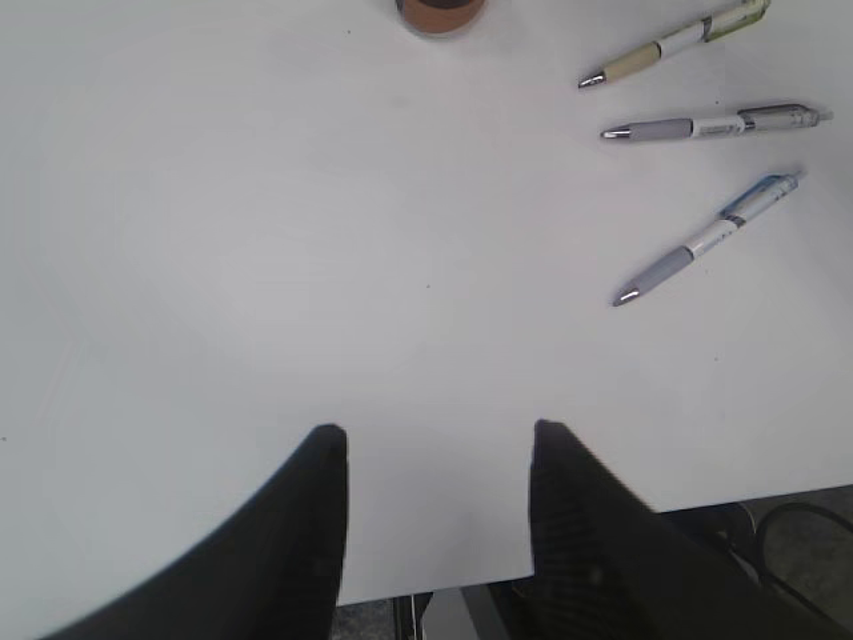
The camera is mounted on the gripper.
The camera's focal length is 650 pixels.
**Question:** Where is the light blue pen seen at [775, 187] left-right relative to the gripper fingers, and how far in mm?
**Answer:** It comes to 209 millimetres right.

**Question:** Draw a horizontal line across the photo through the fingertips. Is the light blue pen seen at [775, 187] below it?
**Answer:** No.

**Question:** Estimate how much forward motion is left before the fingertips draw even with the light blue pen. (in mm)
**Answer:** Approx. 304 millimetres.

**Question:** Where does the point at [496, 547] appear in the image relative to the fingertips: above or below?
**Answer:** In the image, the point at [496, 547] is below the fingertips.

